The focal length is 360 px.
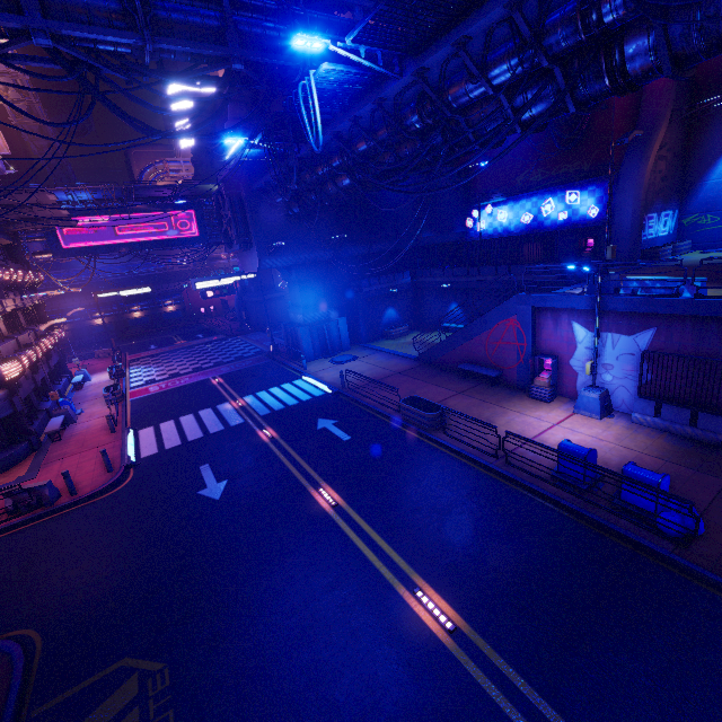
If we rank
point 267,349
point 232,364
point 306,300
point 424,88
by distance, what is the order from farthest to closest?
1. point 267,349
2. point 232,364
3. point 306,300
4. point 424,88

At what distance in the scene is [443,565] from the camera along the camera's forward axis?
904 cm

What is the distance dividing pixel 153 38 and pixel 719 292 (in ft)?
67.2

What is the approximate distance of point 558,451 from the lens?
34.4 feet

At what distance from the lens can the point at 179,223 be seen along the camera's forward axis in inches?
1517

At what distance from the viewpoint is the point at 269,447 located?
1609 cm

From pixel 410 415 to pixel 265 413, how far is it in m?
8.37

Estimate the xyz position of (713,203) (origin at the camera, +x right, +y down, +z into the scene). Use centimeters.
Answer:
(2374, -1060, 2431)

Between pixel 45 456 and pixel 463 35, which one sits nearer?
pixel 463 35

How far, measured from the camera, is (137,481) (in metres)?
14.9

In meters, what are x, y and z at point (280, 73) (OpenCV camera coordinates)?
(-2.99, -10.64, 13.38)

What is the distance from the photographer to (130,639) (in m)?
8.31

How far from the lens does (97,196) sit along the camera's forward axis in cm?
3359

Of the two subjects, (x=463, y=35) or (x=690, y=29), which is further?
(x=463, y=35)

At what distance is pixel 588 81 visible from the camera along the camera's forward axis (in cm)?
865

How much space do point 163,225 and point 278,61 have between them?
3139 centimetres

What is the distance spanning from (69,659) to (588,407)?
1753 cm

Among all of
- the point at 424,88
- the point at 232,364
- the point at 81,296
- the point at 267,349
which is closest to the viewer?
the point at 424,88

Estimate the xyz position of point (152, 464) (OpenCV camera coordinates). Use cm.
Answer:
(-926, 459, 1606)

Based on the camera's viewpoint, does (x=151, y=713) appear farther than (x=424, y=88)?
No

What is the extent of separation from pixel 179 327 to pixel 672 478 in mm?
60830

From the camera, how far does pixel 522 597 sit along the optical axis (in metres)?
7.99

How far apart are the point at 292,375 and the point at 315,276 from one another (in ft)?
25.3
